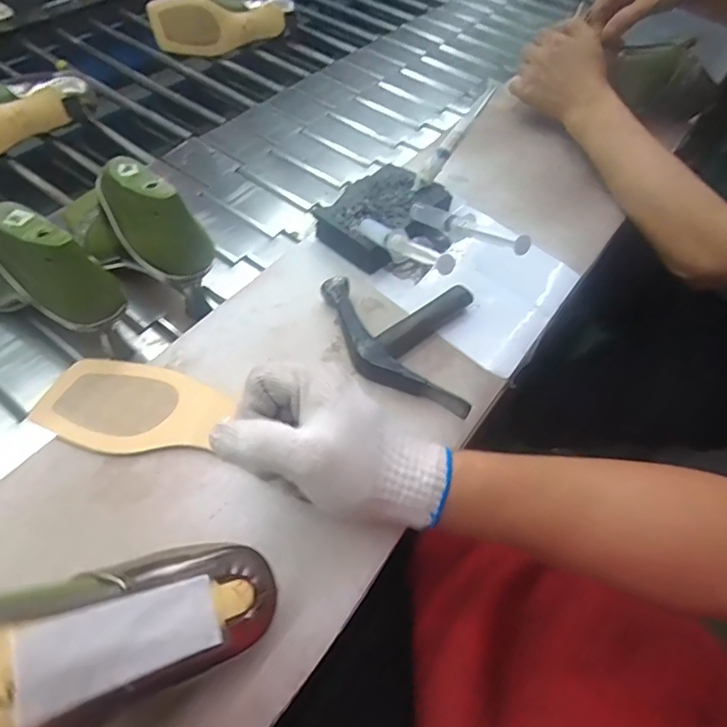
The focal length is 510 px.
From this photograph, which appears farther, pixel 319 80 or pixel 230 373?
pixel 319 80

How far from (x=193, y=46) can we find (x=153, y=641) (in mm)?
918

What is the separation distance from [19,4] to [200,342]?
0.783m

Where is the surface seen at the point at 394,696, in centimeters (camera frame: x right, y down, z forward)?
(2.9, 31.5, 48.1)

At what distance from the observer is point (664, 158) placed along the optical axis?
55.9 centimetres

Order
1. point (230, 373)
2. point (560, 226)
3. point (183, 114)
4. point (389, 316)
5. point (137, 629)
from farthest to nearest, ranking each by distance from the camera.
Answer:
point (183, 114), point (560, 226), point (389, 316), point (230, 373), point (137, 629)

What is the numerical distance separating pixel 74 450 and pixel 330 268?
0.900 ft

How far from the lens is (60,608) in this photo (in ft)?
0.672

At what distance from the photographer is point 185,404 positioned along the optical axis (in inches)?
15.95

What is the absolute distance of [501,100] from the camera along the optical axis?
2.254ft

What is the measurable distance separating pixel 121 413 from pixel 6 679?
237 mm

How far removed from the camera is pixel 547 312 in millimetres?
500

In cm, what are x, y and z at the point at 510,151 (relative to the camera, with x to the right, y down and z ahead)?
(19.1, -27.6, 66.1)

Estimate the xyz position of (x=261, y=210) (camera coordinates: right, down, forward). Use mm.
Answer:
(-128, -192, 640)

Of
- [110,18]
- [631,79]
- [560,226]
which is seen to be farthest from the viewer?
[110,18]

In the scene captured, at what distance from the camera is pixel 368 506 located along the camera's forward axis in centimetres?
31.3

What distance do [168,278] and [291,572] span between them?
11.45 inches

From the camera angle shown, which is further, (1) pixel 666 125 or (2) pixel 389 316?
(1) pixel 666 125

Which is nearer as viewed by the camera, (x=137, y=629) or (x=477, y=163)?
(x=137, y=629)

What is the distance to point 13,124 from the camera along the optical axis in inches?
25.24

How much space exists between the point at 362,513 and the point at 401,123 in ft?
2.117

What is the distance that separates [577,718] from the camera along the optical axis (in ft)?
1.206

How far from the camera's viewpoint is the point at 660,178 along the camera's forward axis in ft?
1.822
